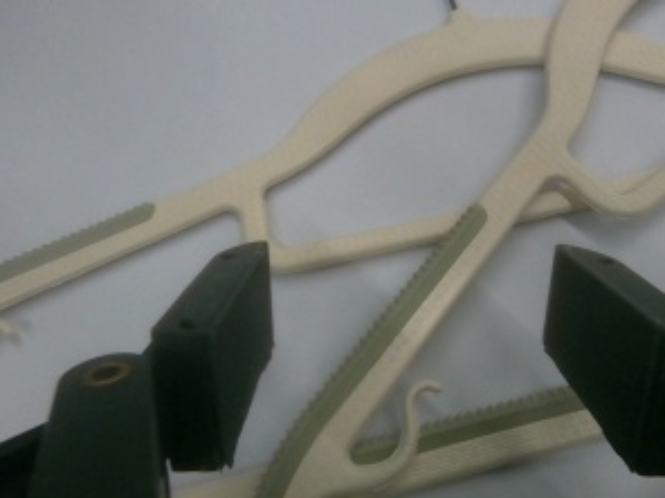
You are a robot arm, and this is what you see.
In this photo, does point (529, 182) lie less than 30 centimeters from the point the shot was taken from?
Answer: yep
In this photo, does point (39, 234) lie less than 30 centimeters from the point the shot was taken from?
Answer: yep
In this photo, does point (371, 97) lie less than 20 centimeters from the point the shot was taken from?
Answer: yep
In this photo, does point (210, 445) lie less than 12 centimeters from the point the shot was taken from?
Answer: yep
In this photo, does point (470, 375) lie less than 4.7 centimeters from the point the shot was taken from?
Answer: nope
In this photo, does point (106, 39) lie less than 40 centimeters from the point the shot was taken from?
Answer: yep
